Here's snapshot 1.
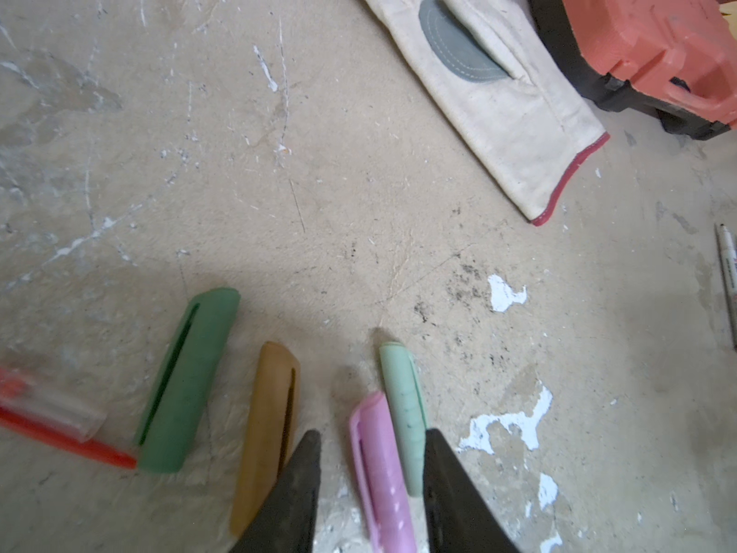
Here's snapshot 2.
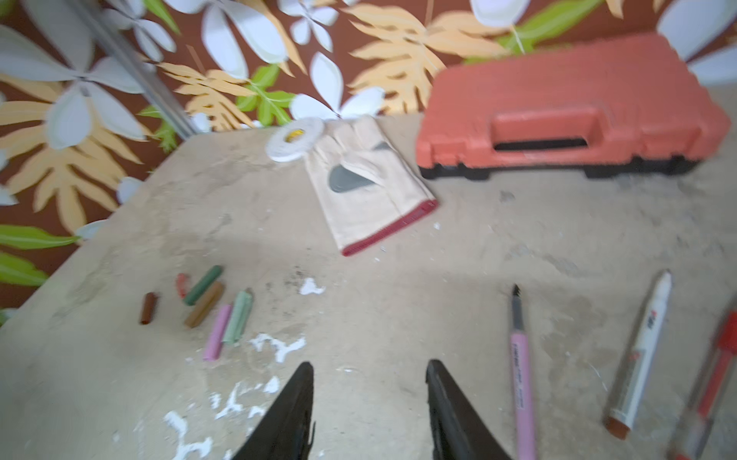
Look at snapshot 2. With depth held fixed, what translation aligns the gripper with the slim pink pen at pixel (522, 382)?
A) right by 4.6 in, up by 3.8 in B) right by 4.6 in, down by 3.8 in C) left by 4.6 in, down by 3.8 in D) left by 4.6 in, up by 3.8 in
B

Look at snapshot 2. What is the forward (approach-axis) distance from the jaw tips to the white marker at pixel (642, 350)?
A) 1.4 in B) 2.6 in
B

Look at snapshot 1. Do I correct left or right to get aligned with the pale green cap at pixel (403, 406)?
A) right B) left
A

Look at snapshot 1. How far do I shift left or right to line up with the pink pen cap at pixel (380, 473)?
Right by 0.1 in.

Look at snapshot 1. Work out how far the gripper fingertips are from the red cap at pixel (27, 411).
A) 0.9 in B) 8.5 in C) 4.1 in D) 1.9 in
C

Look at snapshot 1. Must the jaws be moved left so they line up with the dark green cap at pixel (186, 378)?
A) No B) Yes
B

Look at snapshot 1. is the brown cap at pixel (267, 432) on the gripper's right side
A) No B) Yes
A

